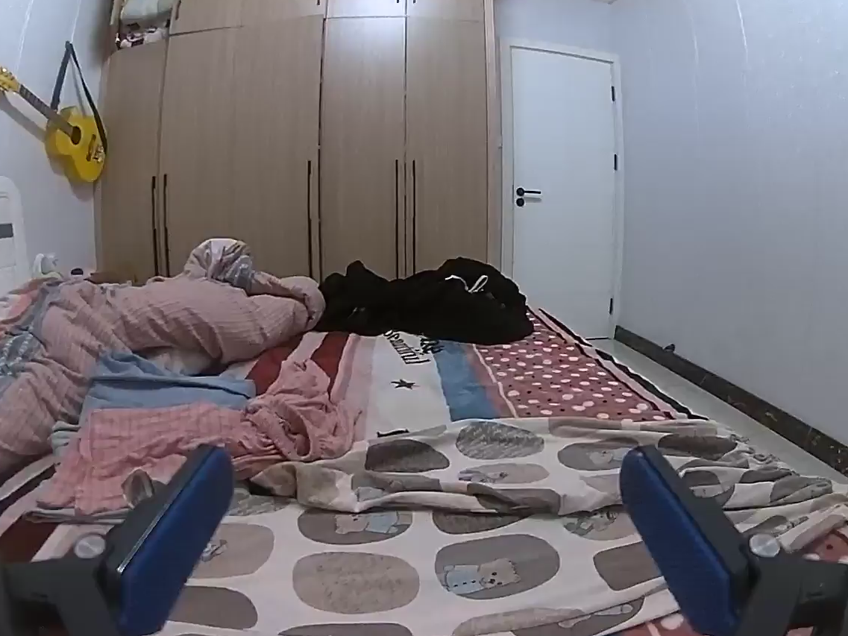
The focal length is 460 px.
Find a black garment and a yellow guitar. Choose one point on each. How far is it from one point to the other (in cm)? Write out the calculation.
Black garment: pixel (432, 301), depth ≈ 118.6 cm
Yellow guitar: pixel (72, 133), depth ≈ 159.4 cm
Difference across the image ≈ 193.3 cm
Depth difference = 159.4 − 118.6 = 40.8 cm
Total distance = √(difference across the image² + depth difference²) = √(193.3² + 40.8²) = 197.6 cm
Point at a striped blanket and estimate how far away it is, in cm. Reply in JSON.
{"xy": [416, 382], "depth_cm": 88.2}
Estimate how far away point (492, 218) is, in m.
2.267
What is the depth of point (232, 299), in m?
1.034
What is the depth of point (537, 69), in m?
2.664
